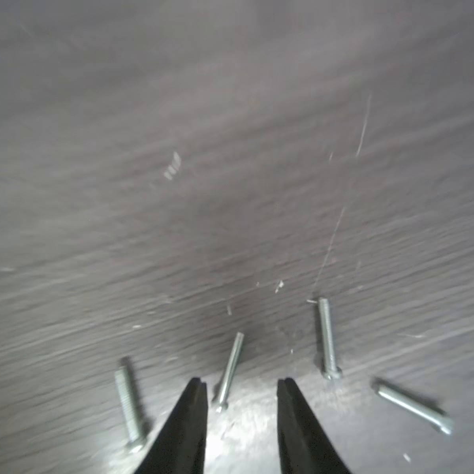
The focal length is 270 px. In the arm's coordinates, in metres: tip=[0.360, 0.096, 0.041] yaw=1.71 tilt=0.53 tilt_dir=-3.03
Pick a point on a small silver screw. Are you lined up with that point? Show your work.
Small silver screw: pixel (222, 399)
Spot straight below the gripper: (251, 358)
Offset right in the picture ≈ -0.014 m
Offset up in the picture ≈ -0.017 m
Picture right, in the arm's axes = (cos(yaw), sin(yaw)) = (cos(1.71), sin(1.71)) = (-0.139, 0.990)
Picture up, in the arm's axes = (-sin(yaw), cos(yaw)) = (-0.990, -0.139)
Move = offset right · picture right + offset up · picture up = -0.014 · (-0.139, 0.990) + (-0.017) · (-0.990, -0.139) = (0.019, -0.011) m
Target = tip + move = (0.360, 0.096) + (0.019, -0.011) = (0.379, 0.085) m
Length of the move = √(0.019² + (-0.011)²) = 0.022 m
Lined up (within 0.02 m)? 0.022 ≥ 0.02, so no
